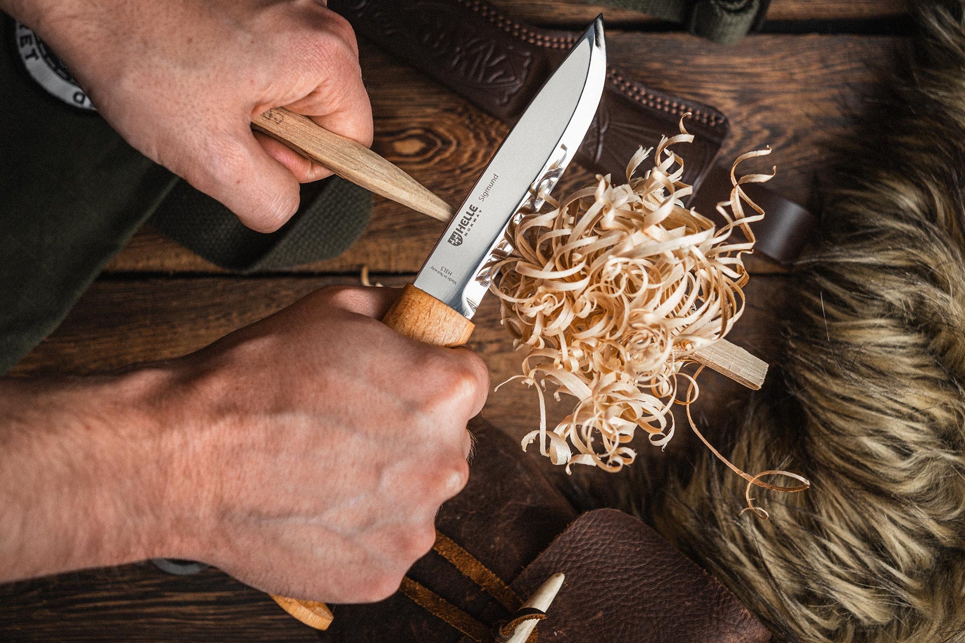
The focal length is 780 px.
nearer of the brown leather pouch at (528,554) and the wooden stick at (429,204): the wooden stick
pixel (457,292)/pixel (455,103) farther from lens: pixel (455,103)
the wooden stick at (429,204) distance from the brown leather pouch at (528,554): 15.5 centimeters
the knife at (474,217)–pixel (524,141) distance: 3.1 centimeters
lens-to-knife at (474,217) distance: 26.3 centimeters
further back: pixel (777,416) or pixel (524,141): pixel (777,416)
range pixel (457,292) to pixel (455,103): 13.9 centimeters
